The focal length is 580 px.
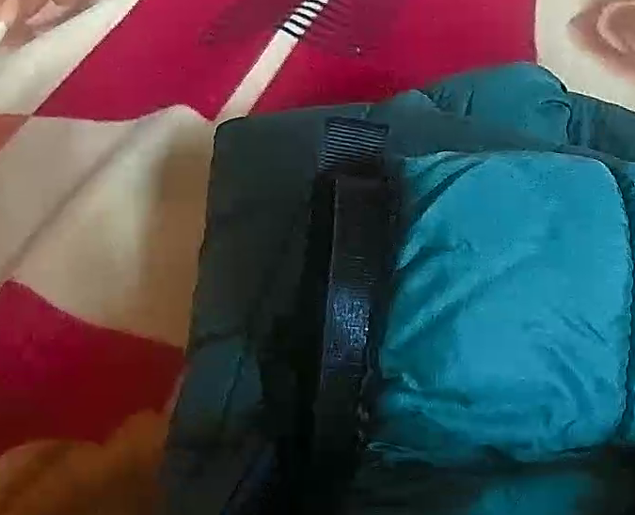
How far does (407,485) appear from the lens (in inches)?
3.78

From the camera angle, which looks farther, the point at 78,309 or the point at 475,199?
the point at 78,309

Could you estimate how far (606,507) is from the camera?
0.087 metres

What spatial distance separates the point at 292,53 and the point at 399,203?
20.4 cm

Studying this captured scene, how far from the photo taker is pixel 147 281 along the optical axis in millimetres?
195

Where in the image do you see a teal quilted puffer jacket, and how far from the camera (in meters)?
(579, 304), 0.089 meters

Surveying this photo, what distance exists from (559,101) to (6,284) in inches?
8.01

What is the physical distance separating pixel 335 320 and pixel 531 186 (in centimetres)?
4.1

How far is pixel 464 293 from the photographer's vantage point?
90 mm

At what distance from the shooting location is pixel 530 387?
87mm

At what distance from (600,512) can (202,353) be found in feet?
0.283

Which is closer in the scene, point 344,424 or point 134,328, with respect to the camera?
point 344,424

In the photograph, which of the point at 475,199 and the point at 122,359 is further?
the point at 122,359

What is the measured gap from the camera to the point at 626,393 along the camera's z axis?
8.7cm

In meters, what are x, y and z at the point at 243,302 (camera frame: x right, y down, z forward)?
(-0.016, 0.009, 0.126)

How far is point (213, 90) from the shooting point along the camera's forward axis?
10.18 inches

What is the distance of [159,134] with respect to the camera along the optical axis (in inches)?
9.30

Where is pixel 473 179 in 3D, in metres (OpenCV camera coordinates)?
(0.027, -0.014, 0.097)
